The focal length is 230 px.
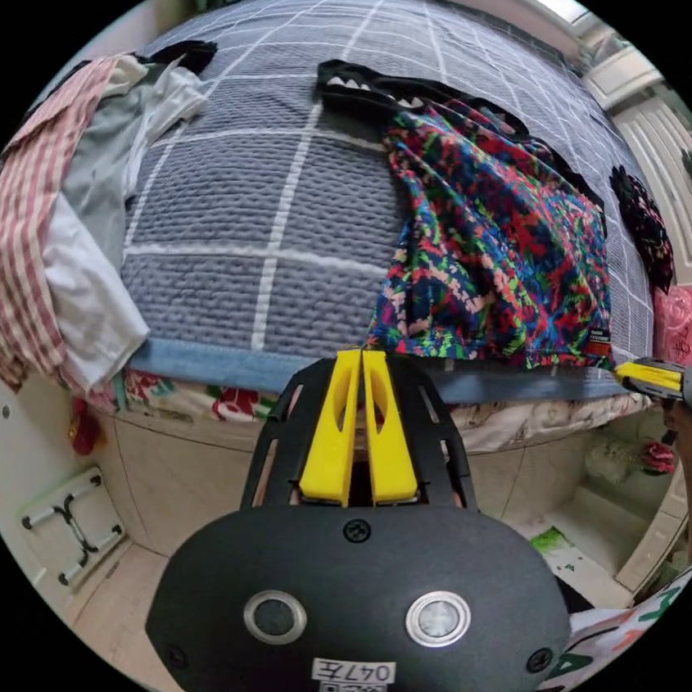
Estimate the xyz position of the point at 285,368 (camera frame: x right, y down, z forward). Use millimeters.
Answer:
(-49, 18, 182)

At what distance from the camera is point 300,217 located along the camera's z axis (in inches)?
7.29

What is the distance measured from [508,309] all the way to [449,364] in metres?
0.074

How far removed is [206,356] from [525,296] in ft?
0.981

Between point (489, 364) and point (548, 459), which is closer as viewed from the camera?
point (489, 364)

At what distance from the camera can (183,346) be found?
17.1 cm

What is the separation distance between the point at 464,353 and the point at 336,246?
0.145 metres

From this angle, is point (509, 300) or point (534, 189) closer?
point (509, 300)

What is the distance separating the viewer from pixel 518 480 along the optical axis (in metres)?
0.784

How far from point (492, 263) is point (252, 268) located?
0.678 feet

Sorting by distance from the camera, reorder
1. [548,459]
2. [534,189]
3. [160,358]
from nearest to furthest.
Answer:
[160,358] < [534,189] < [548,459]

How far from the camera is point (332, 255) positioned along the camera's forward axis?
0.190m

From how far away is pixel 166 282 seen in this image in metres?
0.170

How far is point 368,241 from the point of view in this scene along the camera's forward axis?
194mm

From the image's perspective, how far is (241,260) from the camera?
0.178 meters

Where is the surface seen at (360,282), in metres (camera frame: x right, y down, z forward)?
(0.012, -0.054, 0.191)

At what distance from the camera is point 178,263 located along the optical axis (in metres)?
0.172

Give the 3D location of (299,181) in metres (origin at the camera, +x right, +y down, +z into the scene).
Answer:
(-0.046, -0.155, 0.184)

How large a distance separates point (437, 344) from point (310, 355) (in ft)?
0.343

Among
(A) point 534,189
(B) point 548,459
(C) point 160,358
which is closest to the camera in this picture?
(C) point 160,358

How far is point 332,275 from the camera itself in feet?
0.618

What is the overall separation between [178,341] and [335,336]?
0.454ft
